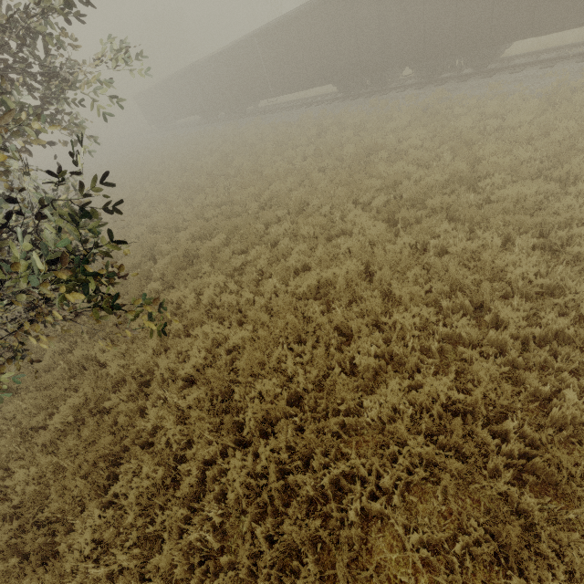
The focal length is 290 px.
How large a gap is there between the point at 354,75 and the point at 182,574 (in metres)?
20.5

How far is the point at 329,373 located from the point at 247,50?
24.0m

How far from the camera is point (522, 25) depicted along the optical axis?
1065cm

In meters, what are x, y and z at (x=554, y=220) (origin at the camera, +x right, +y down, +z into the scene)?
(5.10, -1.39, 5.68)

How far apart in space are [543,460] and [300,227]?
6.85 m

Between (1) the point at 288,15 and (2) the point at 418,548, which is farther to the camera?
(1) the point at 288,15

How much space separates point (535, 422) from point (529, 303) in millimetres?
1918

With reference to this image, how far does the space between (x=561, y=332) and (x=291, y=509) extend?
459 centimetres

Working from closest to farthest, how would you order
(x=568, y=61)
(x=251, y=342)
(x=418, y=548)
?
(x=418, y=548) < (x=251, y=342) < (x=568, y=61)

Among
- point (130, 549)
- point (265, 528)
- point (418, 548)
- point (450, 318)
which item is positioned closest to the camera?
point (418, 548)

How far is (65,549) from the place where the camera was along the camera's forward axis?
404 cm

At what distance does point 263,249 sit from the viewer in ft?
26.2

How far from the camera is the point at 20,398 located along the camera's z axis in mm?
6633

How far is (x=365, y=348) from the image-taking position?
5.05 m

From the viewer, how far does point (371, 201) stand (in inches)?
350

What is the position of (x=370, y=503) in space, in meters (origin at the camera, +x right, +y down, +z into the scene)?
(0.98, 2.65, 3.66)

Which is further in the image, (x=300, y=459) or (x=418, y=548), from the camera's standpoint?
(x=300, y=459)

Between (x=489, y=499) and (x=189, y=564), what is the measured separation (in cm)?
379

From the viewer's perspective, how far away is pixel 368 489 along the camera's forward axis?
11.7ft

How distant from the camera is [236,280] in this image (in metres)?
8.23

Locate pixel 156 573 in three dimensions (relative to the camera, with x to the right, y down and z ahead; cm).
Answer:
(-163, 339, 352)

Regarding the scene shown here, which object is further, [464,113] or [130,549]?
[464,113]

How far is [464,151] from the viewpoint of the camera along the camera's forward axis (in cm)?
847
